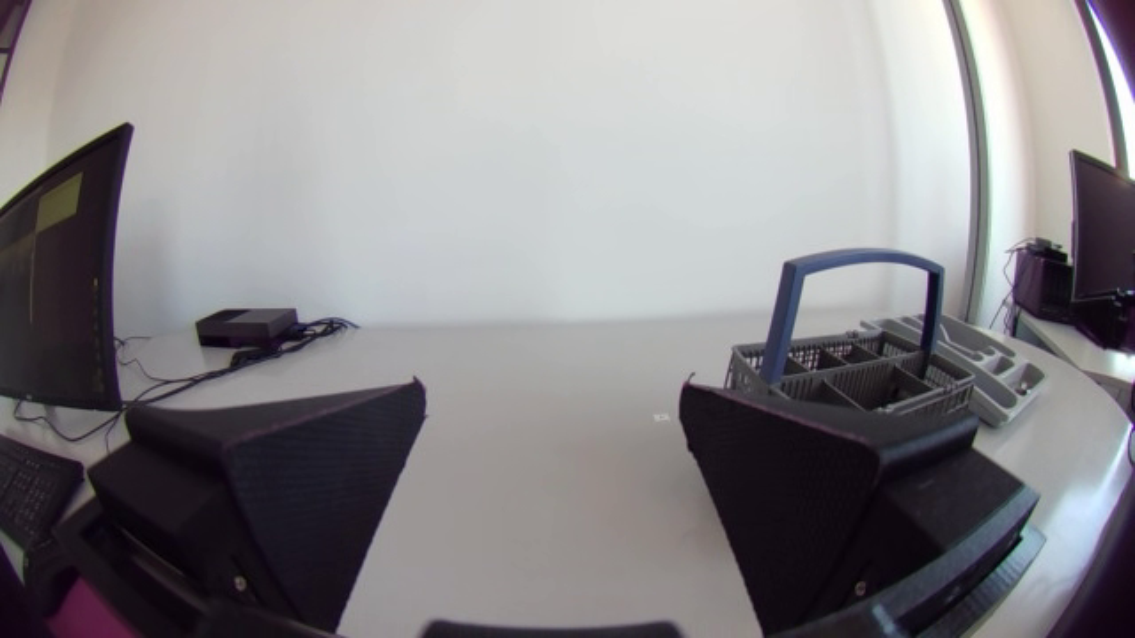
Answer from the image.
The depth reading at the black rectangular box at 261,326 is 63.9 centimeters.
